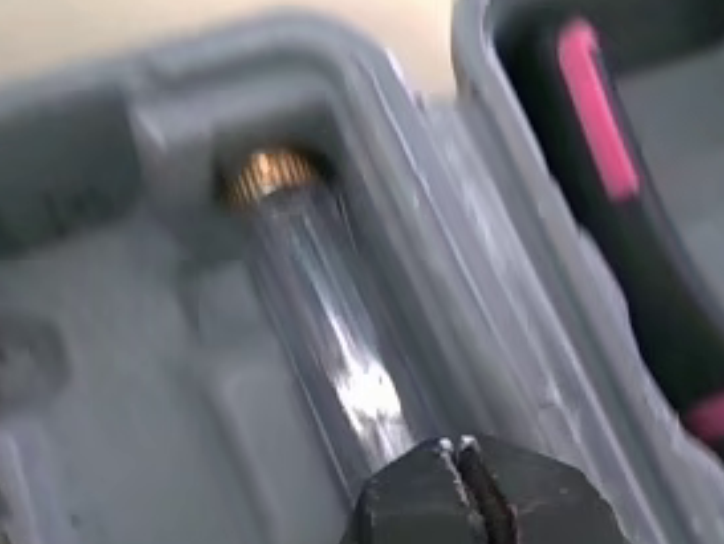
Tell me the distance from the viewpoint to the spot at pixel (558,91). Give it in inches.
5.4

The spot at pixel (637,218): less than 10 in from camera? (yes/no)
yes

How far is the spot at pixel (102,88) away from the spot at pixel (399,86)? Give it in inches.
1.5

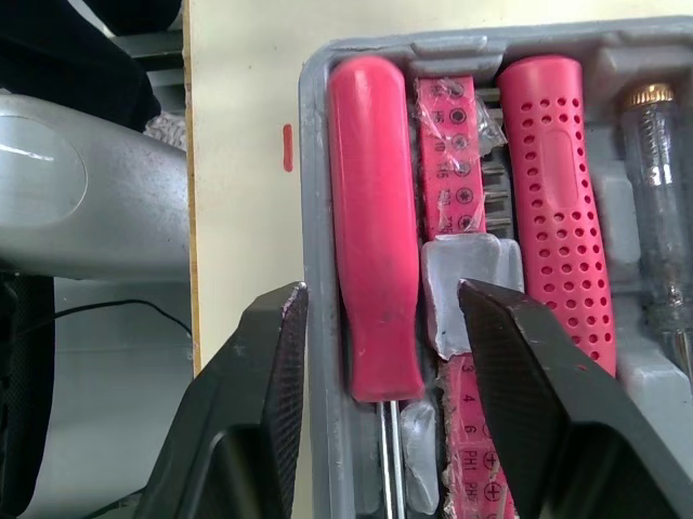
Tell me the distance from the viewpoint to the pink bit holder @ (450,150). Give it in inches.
4.7

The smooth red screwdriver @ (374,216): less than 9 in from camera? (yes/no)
yes

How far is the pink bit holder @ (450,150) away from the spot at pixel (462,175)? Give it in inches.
0.3

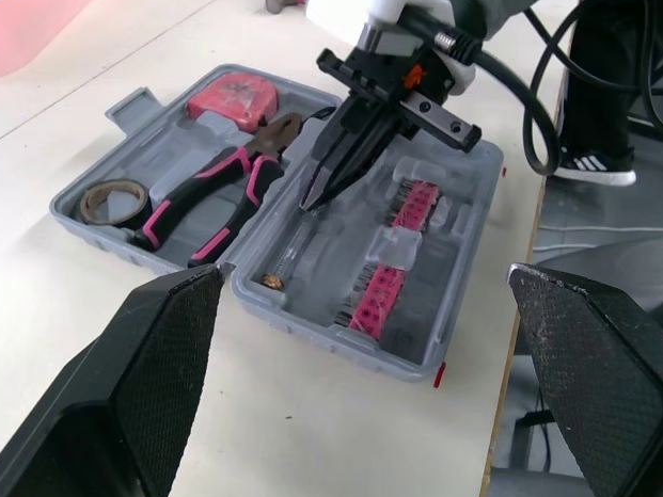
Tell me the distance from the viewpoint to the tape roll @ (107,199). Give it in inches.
10.5

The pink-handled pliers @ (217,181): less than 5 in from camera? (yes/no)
no

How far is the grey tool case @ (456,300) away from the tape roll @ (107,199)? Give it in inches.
8.8

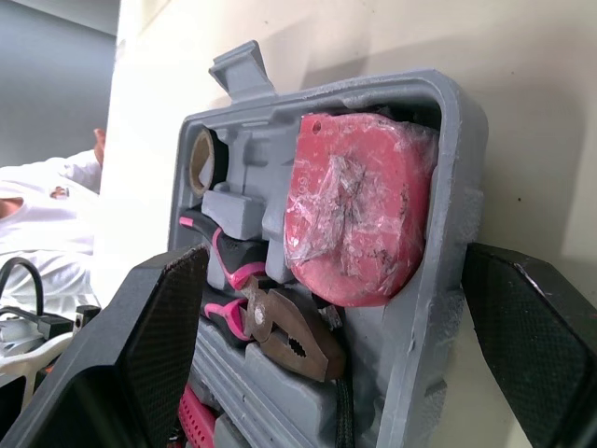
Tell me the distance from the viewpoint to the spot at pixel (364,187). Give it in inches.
3.8

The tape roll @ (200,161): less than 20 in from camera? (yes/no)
yes

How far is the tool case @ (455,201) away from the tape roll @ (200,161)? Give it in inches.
6.6

